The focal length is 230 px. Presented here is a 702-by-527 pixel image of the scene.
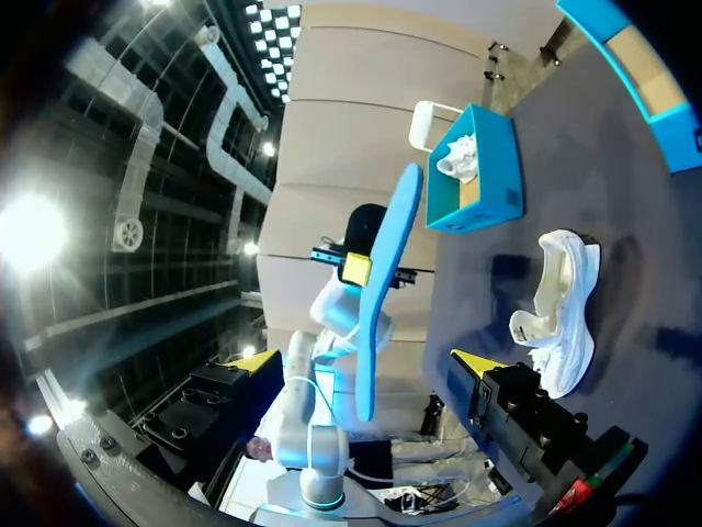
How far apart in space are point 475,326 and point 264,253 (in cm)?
157.9

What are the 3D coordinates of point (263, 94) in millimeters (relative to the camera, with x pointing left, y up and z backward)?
(2439, 4145, -3906)

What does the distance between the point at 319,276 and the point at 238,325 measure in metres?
5.181

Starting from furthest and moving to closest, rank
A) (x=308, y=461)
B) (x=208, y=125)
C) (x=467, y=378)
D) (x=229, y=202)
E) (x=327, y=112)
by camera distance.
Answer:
(x=229, y=202) → (x=208, y=125) → (x=327, y=112) → (x=308, y=461) → (x=467, y=378)

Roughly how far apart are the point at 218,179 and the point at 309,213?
4004mm

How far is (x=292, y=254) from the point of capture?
5.671ft

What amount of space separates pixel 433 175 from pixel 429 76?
1.573 meters

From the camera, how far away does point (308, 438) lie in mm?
406

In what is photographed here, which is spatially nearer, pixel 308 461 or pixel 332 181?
pixel 308 461

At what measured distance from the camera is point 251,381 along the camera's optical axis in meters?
0.080

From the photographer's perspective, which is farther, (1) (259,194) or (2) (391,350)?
(1) (259,194)

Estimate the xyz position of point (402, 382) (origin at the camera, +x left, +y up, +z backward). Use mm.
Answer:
(-360, -1149, -2146)

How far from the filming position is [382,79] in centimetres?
151.6

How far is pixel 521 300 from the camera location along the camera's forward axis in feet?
1.505

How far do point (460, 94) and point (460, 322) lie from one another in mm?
2066

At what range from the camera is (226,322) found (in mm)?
5228

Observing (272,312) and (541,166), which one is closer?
(541,166)

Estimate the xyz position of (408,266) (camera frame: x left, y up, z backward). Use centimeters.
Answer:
(-33.1, 2.9, -181.1)

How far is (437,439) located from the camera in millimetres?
1985

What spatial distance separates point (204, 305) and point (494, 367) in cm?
588.1

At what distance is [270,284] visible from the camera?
1.825 metres

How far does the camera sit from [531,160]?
41.5 centimetres

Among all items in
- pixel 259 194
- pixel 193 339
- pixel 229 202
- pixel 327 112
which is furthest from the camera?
pixel 259 194
